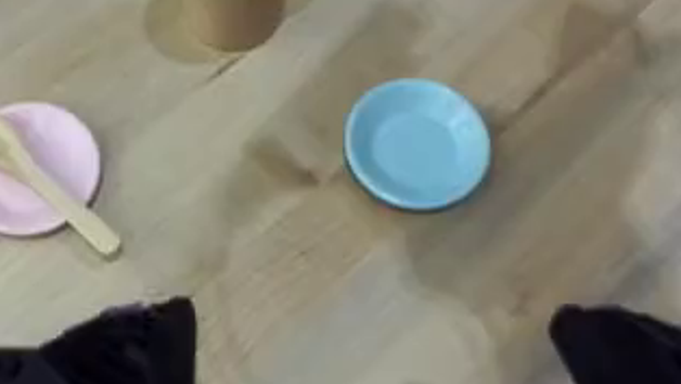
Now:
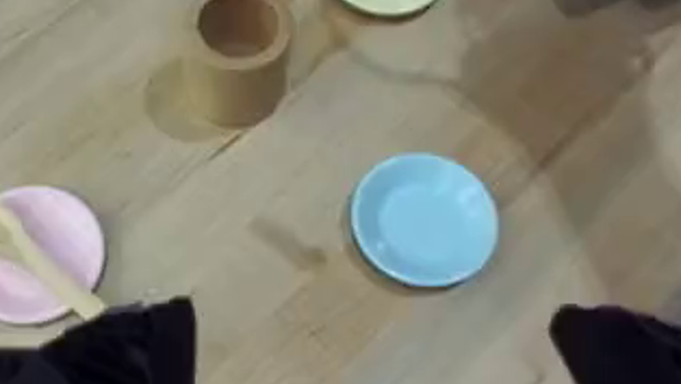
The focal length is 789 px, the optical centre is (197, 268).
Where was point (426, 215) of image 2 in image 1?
[419, 140]
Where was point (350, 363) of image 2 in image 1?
[337, 281]
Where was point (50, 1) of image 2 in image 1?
out of view
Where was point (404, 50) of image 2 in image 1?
out of view
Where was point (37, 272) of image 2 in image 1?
[35, 185]
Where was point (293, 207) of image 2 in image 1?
[288, 129]
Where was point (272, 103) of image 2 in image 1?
[270, 27]
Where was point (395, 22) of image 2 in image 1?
out of view
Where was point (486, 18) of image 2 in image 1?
out of view
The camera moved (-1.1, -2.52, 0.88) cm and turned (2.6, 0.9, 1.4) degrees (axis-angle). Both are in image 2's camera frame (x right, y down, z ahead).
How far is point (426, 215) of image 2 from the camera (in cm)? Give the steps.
In image 1: (419, 140)
Lens distortion: small
Without the rotation = (419, 140) rotated by (-2.6, -0.9, -1.4) degrees = (402, 172)
Disparity in y = 172 - 215 = -43 px
Pixels from centre = 172 - 268 = -96 px
Depth = (focal length * move down - pixels from centre * move ahead) / disparity = (789 * (-2.52) - (-96) * 0.88) / (-43) = (-1988.28 - (-84.48)) / (-43) = -1903.8 / (-43) = 44.3 cm
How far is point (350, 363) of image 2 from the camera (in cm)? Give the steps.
In image 1: (337, 281)
Lens distortion: small
Without the rotation = (337, 281) rotated by (-2.6, -0.9, -1.4) degrees = (325, 314)
Disparity in y = 314 - 363 = -49 px
Pixels from centre = 314 - 268 = 46 px
Depth = (focal length * move down - pixels from centre * move ahead) / disparity = (789 * (-2.52) - 46 * 0.88) / (-49) = (-1988.28 - 40.48) / (-49) = -2028.76 / (-49) = 41.4 cm
